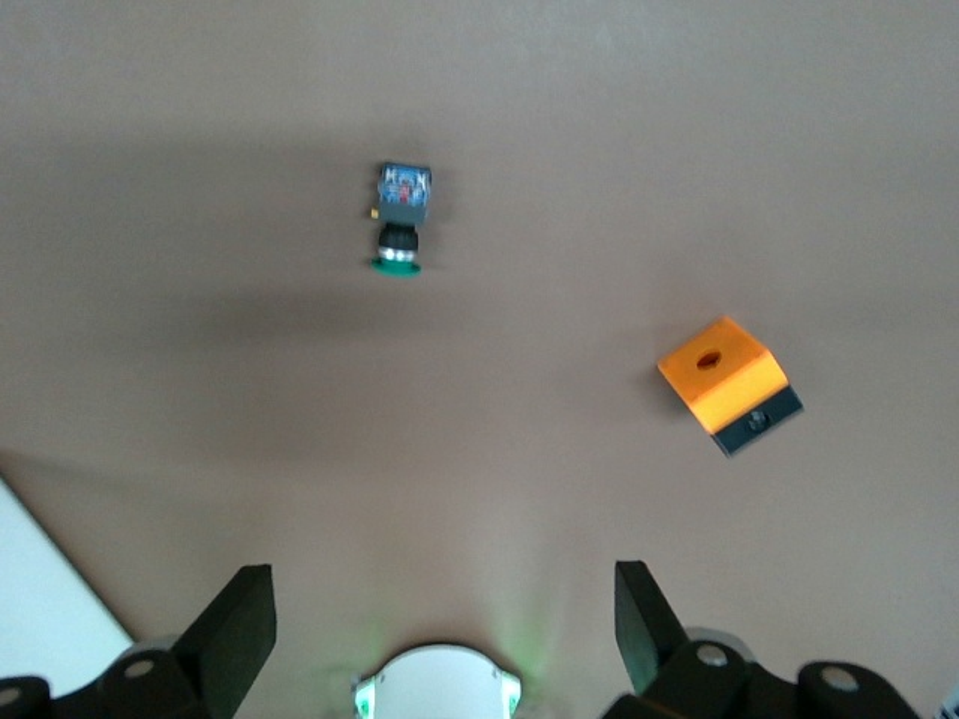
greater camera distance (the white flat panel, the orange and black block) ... the white flat panel
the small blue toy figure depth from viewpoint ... 404 mm
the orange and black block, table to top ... 76 mm
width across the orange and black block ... 69 mm
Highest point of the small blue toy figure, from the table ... 27 mm
